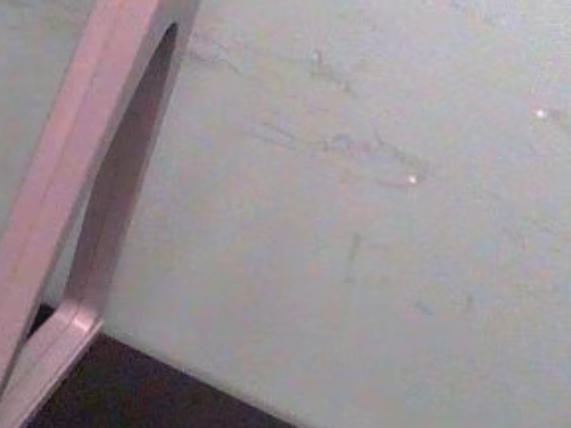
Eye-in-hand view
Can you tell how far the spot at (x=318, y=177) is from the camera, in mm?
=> Around 403 millimetres
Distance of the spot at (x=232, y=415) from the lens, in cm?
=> Around 42.1 centimetres
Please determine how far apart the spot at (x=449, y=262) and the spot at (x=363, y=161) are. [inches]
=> Around 2.6 inches
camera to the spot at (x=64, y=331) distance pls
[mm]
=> Around 390 millimetres
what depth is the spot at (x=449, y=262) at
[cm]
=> Around 40.9 centimetres
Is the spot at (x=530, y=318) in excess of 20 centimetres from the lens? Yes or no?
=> Yes
